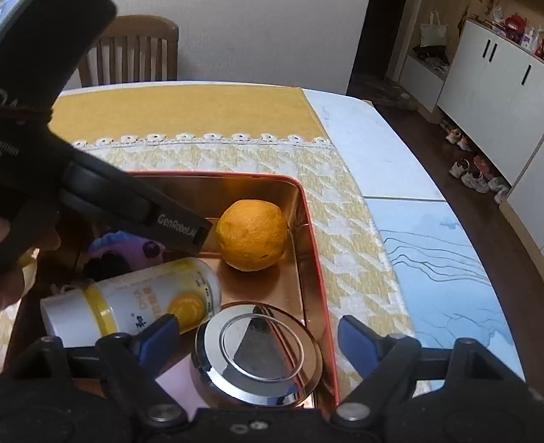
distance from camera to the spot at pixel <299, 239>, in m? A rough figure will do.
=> 0.24
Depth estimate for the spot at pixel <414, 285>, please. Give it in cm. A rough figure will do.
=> 27
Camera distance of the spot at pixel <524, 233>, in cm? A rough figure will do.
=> 147
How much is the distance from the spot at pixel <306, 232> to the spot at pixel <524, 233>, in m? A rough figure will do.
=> 1.95
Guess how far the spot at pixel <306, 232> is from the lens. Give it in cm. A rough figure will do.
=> 22
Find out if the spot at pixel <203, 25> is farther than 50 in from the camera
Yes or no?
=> No
